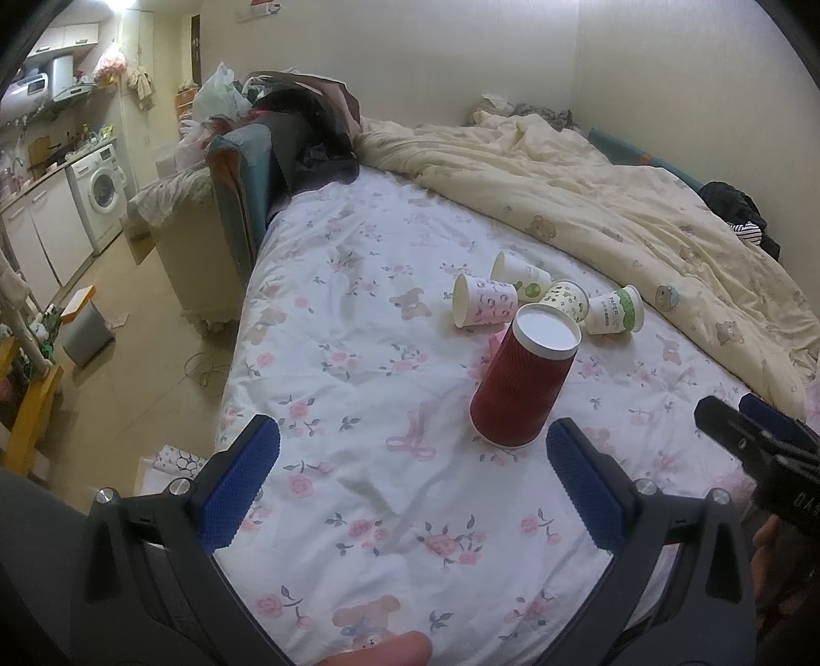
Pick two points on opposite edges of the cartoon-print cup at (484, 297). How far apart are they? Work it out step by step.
Physical size ≈ 5.6 cm
Edges: (483, 279), (486, 324)
Size in the image = √((486 - 483)² + (324 - 279)²) = 45 px
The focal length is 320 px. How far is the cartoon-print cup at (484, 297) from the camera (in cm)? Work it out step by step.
Depth = focal length × physical size / size in the image = 320 × 5.6 / 45 = 39.8 cm
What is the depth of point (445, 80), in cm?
126.1
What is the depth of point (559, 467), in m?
0.094
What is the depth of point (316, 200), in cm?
64.2
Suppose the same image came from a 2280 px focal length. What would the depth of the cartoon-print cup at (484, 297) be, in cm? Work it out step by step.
Depth = focal length × physical size / size in the image = 2280 × 5.6 / 45 = 283.7 cm
